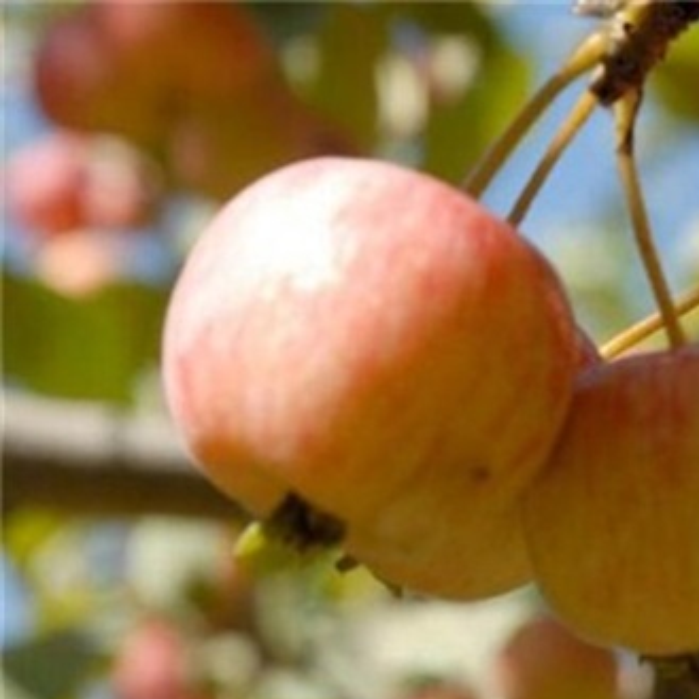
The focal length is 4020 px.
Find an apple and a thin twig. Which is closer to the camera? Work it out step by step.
Apple: at (374, 366), depth ≈ 44.9 cm
Thin twig: at (642, 215), depth ≈ 49.7 cm
Comparison: 44.9 < 49.7
Closer to the camera: apple
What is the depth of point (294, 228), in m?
0.459
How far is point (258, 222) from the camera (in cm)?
46.3
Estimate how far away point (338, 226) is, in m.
0.458
